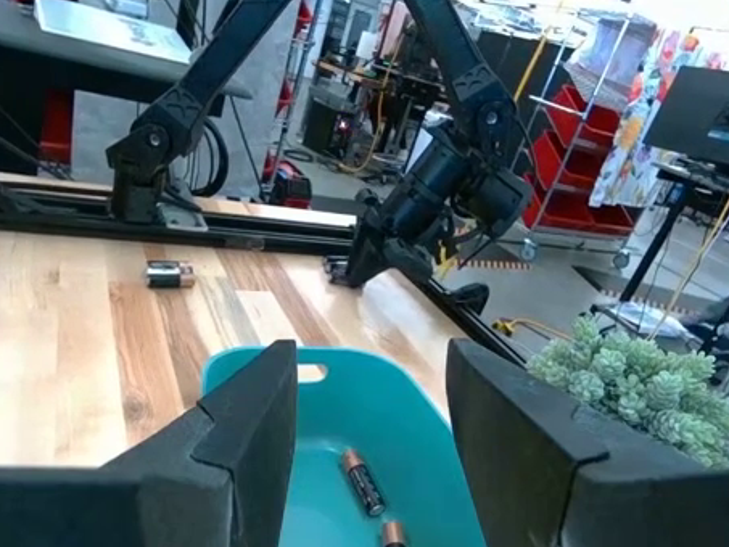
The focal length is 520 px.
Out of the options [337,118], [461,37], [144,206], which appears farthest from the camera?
[337,118]

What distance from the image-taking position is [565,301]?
3.42 meters

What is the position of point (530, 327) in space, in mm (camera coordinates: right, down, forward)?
(852, 281, 2802)

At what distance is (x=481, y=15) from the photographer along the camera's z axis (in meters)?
4.21

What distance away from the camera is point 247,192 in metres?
2.46

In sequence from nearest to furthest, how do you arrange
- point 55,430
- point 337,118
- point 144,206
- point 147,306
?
point 55,430, point 147,306, point 144,206, point 337,118

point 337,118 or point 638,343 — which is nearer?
point 638,343

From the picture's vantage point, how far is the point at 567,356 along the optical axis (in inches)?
16.54

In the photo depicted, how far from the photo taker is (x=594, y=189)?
3809 millimetres

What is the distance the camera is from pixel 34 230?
0.53 meters

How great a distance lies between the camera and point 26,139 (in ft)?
2.73

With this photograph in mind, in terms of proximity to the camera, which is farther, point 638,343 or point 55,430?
point 638,343

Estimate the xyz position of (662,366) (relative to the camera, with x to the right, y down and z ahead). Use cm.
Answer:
(20.3, 6.4, 37.5)

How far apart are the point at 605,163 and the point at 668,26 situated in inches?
36.43

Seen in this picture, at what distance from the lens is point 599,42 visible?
363.9cm

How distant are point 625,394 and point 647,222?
4403 millimetres

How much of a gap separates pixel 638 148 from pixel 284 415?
419.6 centimetres

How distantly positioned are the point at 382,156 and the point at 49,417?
15.171 feet

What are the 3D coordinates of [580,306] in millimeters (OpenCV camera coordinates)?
(1342, 208, 3406)

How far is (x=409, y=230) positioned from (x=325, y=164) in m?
4.08

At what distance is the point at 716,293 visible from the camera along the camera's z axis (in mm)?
3642

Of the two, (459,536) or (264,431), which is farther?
(459,536)

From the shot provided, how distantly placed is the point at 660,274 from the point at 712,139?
4.083 feet
